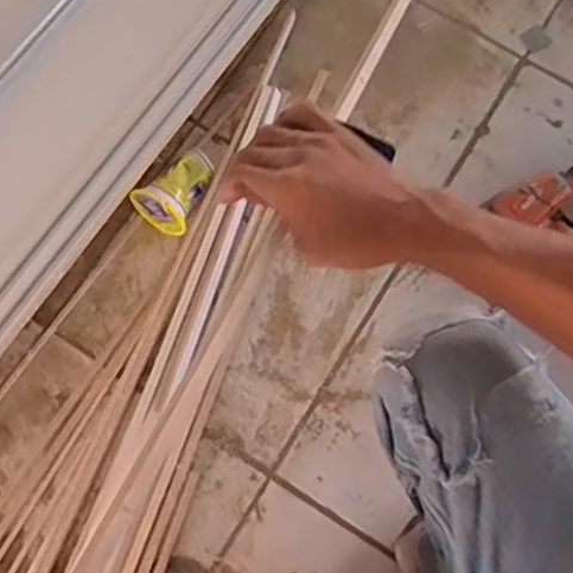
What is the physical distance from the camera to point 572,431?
1.484 ft

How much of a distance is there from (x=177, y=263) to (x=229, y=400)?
0.538 feet

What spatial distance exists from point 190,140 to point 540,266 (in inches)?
20.55

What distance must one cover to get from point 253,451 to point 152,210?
0.948ft

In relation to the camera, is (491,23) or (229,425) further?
(491,23)

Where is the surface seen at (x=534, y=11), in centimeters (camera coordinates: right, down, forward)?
(33.0, -36.6, 89.9)

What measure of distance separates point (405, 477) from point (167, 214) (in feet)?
1.334

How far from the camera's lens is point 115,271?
0.795 m

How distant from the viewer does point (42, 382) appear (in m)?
0.762

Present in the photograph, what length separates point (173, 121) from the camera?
0.810 m

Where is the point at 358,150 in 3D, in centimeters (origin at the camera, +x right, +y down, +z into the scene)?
(4.9, -9.3, 46.0)

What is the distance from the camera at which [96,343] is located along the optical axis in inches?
30.32

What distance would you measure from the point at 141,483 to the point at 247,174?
0.415 meters

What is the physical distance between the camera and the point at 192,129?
2.706 feet

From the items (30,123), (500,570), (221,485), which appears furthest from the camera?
(30,123)

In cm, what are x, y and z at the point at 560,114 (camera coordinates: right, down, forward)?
(34.4, -21.6, 85.1)

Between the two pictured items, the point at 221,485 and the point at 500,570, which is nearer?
the point at 500,570

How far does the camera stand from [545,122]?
850mm

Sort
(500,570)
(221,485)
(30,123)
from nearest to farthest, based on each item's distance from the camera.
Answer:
(500,570) < (221,485) < (30,123)

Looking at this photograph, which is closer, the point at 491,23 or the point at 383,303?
the point at 383,303

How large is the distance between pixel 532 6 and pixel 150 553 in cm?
82.1

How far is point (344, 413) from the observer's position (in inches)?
29.96

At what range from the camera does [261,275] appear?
790 millimetres
